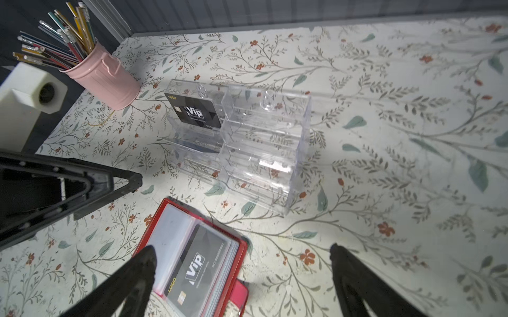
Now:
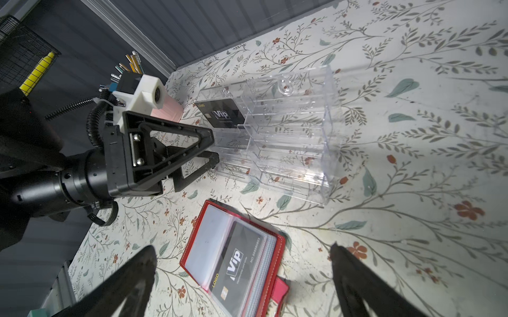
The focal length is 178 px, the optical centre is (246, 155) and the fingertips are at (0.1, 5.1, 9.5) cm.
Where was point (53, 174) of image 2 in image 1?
out of view
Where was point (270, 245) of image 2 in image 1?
[232, 250]
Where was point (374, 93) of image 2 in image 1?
[334, 121]
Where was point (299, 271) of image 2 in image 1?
[257, 274]
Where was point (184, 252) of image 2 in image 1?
[134, 254]
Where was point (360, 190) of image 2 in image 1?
[315, 205]
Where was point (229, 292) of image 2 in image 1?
[187, 297]
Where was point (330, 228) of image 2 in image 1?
[288, 236]
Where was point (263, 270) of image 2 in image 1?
[224, 274]
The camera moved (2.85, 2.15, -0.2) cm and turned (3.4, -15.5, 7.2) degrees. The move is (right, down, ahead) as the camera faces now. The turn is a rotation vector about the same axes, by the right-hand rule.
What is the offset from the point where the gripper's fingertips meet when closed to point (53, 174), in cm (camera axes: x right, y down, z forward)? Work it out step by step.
Match in image 1: out of view, so can't triangulate
Estimated depth ≈ 17.4 cm
Right of the camera = (x − centre x) × depth ÷ focal length = (53 − 246) × 17.4 ÷ 178 = -18.9 cm
Down from the camera = (y − centre y) × depth ÷ focal length = (174 − 155) × 17.4 ÷ 178 = 1.9 cm
From the fingertips = (right, down, depth) − fingertips = (-18.9, 1.9, 17.4) − (0.1, 5.1, 9.5) = (-19.0, -3.2, 7.9) cm
Would closing now pinch that exact spot? no
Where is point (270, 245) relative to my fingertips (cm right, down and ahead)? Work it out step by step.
Match in image 1: (232, 250)
Lens distortion: small
Without the rotation = (232, 250) rotated by (-3.4, 15.5, -7.2) degrees = (294, 265)
Disparity in x = 294 − 270 = 24 px
Pixels from centre = 294 − 246 = 48 px
Depth = (focal length × move right − pixels from centre × move ahead) ÷ disparity = (178 × 2.85 − 48 × (-0.2)) ÷ 24 = (507.3 − (-9.6)) ÷ 24 = 516.9 ÷ 24 = 21.5 cm
Right of the camera ≈ 2.9 cm
Down from the camera ≈ 10.1 cm
From the fingertips = (right, down, depth) − fingertips = (2.9, 10.1, 21.5) − (0.1, 5.1, 9.5) = (2.8, 5.0, 12.0) cm
Would closing now pinch that exact spot? no
